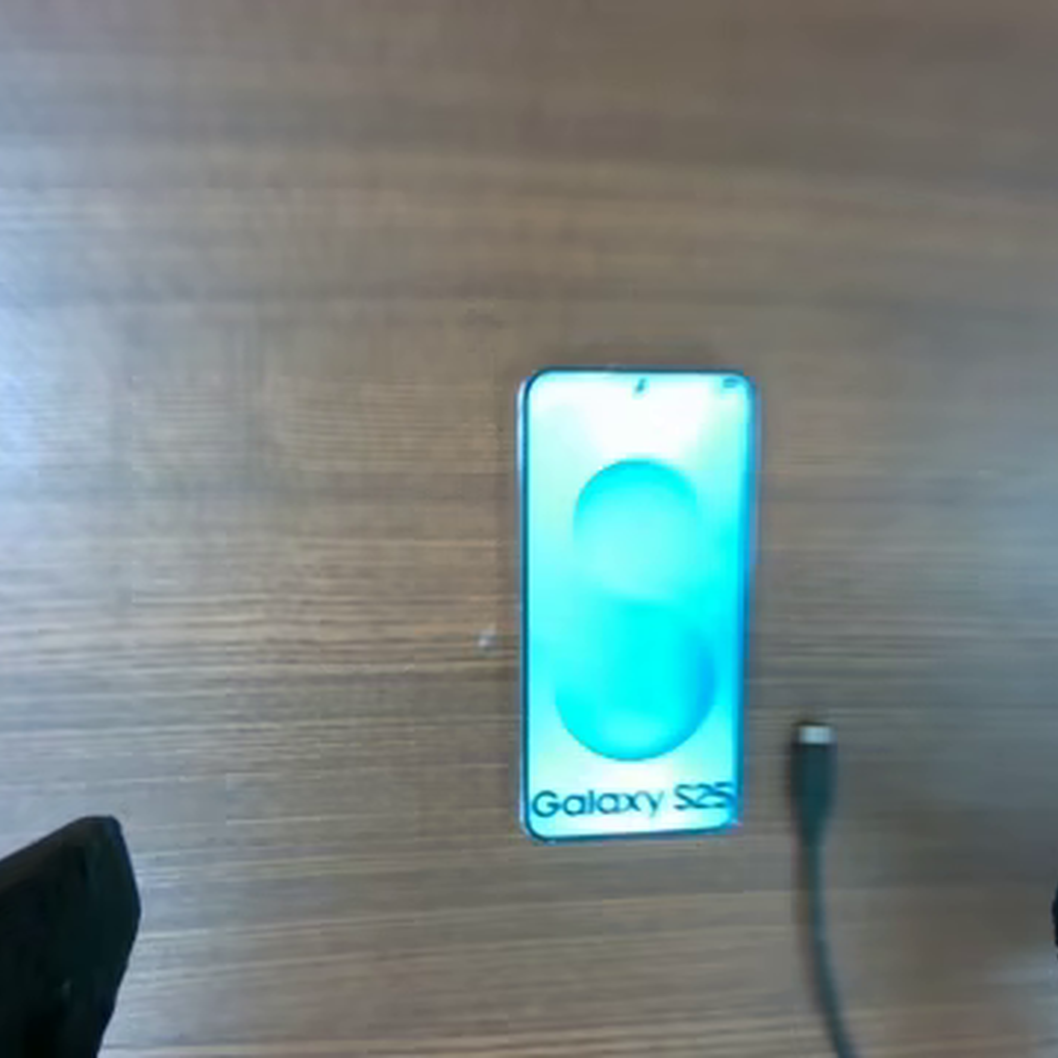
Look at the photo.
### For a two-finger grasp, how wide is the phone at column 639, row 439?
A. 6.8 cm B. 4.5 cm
A. 6.8 cm

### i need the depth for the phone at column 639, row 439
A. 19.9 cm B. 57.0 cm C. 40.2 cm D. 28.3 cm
D. 28.3 cm

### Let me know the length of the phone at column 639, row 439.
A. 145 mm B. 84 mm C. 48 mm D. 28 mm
A. 145 mm

